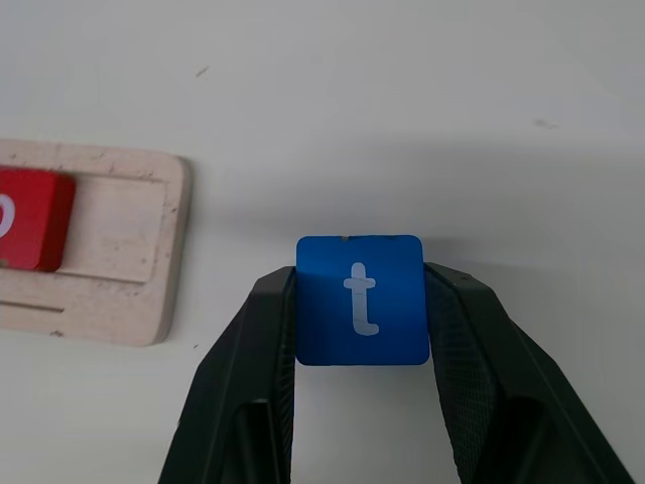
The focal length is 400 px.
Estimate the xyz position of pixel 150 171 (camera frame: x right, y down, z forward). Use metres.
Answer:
(-0.058, -0.024, 0.137)

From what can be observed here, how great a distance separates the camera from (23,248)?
0.425ft

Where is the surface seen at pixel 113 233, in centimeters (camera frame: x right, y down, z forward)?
(-7.1, -0.2, 13.7)

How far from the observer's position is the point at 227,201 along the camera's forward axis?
5.38 inches

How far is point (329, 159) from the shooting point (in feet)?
0.451

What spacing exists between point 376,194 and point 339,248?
0.147 feet

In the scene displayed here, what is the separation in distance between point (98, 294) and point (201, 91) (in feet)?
0.264

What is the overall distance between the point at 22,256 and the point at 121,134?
0.053m

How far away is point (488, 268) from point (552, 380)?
0.227ft

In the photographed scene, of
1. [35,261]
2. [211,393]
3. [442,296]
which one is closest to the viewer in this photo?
[211,393]

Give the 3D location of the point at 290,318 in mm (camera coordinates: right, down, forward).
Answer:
(-5, 16, 80)

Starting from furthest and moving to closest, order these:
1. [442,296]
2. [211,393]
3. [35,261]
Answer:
[35,261] → [442,296] → [211,393]

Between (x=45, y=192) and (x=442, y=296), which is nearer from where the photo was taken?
(x=442, y=296)

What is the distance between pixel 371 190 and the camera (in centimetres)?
13.5

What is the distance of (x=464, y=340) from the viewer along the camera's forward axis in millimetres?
70

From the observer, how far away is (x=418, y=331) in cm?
9.1

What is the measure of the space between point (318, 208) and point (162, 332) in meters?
0.067

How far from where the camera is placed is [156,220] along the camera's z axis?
0.136m

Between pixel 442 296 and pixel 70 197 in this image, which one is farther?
pixel 70 197

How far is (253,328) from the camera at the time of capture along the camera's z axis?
2.75 inches

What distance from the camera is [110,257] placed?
137mm

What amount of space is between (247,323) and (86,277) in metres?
0.093
